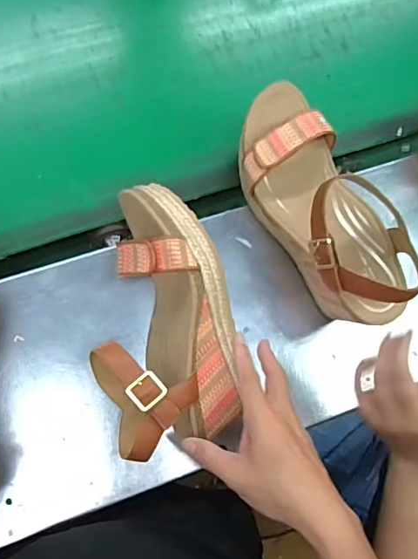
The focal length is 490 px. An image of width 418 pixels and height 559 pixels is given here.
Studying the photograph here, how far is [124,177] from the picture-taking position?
21.60 inches

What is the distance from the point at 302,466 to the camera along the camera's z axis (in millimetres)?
351

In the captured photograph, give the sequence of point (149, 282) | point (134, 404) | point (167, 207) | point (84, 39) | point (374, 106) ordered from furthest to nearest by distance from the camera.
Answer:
1. point (374, 106)
2. point (84, 39)
3. point (149, 282)
4. point (167, 207)
5. point (134, 404)

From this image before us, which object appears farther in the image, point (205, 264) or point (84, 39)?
point (84, 39)

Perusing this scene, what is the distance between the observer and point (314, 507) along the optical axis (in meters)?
0.333

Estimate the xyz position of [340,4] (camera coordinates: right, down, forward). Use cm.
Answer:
(15.8, -32.6, 65.1)

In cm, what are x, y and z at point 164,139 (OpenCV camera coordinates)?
(-5.1, -15.3, 56.9)

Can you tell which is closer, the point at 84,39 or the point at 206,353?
the point at 206,353

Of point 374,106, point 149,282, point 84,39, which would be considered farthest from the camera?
point 374,106

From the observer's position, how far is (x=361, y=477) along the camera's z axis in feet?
1.947

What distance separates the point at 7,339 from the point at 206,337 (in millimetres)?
199

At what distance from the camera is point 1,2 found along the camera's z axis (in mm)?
549

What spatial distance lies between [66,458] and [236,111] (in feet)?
1.384

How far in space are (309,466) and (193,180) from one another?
1.102 ft

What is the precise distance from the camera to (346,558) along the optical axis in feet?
1.036

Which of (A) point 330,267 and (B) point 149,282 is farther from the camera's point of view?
(B) point 149,282

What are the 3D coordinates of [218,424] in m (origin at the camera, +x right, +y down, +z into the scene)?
(0.008, 0.136, 0.443)

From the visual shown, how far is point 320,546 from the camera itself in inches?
12.67

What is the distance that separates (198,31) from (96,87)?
0.136 metres

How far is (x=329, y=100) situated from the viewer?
625 millimetres

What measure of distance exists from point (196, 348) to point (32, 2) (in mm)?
413

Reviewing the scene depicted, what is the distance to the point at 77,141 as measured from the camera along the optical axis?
55.0 cm

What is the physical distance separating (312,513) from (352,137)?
45.3 cm
